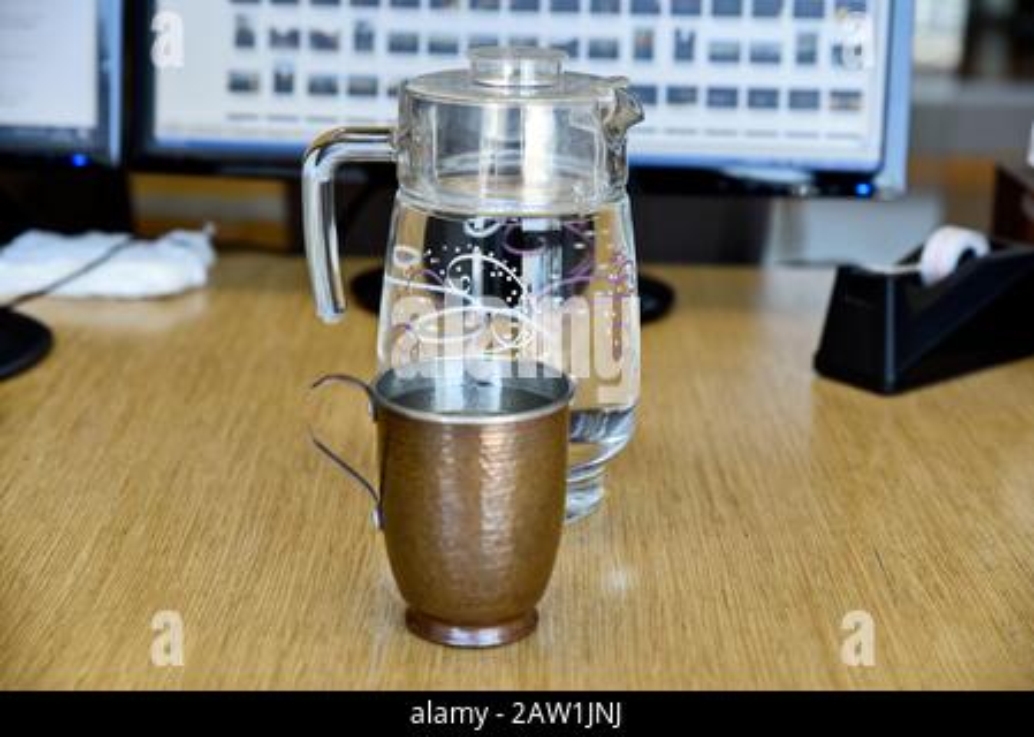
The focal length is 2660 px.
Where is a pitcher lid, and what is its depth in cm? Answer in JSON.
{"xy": [514, 79], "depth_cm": 132.3}
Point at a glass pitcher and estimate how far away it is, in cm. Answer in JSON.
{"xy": [503, 233], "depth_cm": 130.0}
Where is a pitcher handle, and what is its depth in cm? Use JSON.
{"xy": [323, 206], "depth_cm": 137.1}
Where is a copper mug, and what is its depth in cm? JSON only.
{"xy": [468, 491], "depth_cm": 119.0}
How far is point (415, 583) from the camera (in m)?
1.22
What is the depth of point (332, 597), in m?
1.28
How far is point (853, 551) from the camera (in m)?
1.34
